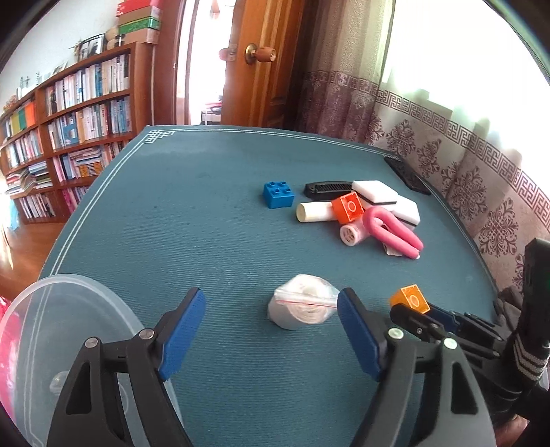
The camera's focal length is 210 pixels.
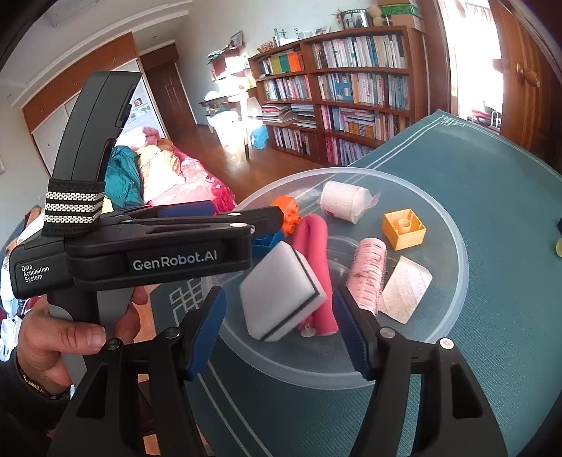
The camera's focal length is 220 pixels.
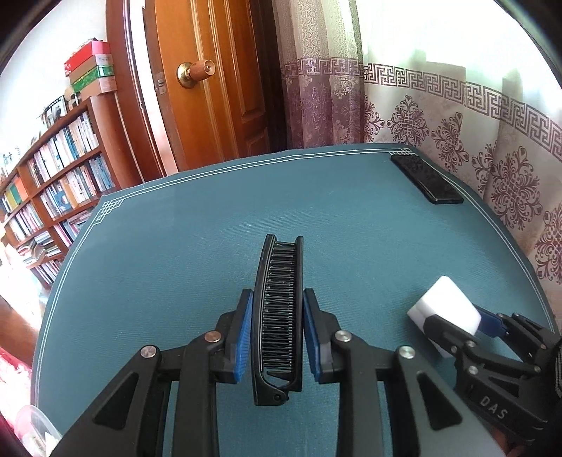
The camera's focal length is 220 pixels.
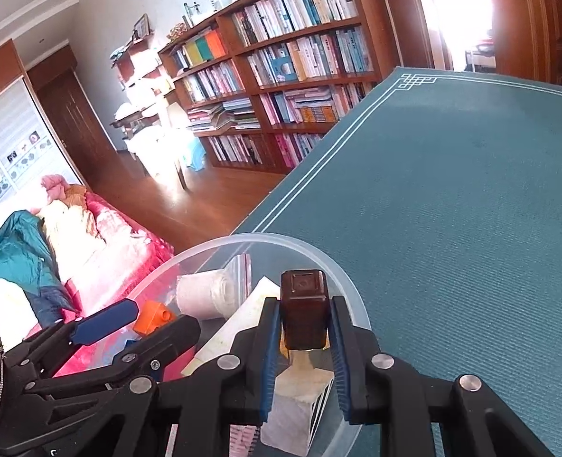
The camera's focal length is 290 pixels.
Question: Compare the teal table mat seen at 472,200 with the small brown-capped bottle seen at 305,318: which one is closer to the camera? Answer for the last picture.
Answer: Between the small brown-capped bottle seen at 305,318 and the teal table mat seen at 472,200, the nearer to the camera turns out to be the small brown-capped bottle.

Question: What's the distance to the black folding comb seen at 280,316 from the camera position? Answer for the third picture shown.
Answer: Along the camera's viewing axis, the black folding comb seen at 280,316 is 108 millimetres out.

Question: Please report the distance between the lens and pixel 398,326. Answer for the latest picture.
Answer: Pixel 398,326 appears at a camera distance of 169 millimetres.

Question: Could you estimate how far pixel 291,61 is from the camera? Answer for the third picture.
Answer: The estimated depth of pixel 291,61 from the camera is 463 millimetres.

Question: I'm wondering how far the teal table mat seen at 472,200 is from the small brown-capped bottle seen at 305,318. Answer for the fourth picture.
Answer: Going straight from the small brown-capped bottle seen at 305,318 to the teal table mat seen at 472,200 covers 198 millimetres.

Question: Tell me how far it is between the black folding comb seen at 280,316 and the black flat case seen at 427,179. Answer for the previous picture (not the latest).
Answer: A straight line from the black folding comb seen at 280,316 to the black flat case seen at 427,179 would be 347 millimetres long.

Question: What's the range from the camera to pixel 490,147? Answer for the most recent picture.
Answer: The estimated depth of pixel 490,147 from the camera is 247 millimetres.

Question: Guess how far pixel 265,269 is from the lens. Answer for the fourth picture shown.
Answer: As far as I can tell, pixel 265,269 is 226 millimetres from the camera.

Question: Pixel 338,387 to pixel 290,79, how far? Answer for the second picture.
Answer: The distance of pixel 338,387 from pixel 290,79 is about 1975 millimetres.

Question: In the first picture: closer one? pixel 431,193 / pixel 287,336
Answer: Depth-wise, of pixel 431,193 and pixel 287,336, the nearer is pixel 287,336.

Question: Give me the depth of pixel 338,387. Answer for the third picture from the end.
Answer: The distance between the lens and pixel 338,387 is 86 millimetres.

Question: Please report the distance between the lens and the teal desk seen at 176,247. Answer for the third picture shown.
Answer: Along the camera's viewing axis, the teal desk seen at 176,247 is 251 millimetres out.

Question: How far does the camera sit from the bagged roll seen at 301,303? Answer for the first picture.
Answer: Along the camera's viewing axis, the bagged roll seen at 301,303 is 140 millimetres out.

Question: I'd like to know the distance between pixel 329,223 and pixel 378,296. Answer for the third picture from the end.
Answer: The direct distance between pixel 329,223 and pixel 378,296 works out to 104 millimetres.

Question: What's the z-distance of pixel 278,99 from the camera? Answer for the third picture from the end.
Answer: The depth of pixel 278,99 is 1748 millimetres.

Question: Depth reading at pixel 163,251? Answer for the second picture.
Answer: In camera coordinates, pixel 163,251 has a depth of 72 millimetres.

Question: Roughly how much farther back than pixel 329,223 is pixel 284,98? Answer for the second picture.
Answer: Along the optical axis, pixel 284,98 is offset behind pixel 329,223 by 1455 millimetres.

